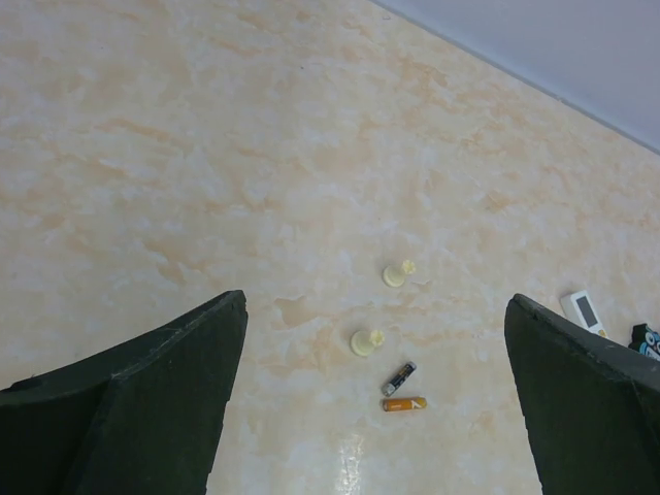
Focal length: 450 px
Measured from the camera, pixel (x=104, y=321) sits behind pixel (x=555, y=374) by 10.3 in.
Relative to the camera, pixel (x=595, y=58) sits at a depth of 26.2 in.
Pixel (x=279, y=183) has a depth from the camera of 18.3 in.
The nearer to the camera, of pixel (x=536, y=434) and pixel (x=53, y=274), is pixel (x=536, y=434).
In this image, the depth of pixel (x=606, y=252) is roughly 24.4 in.
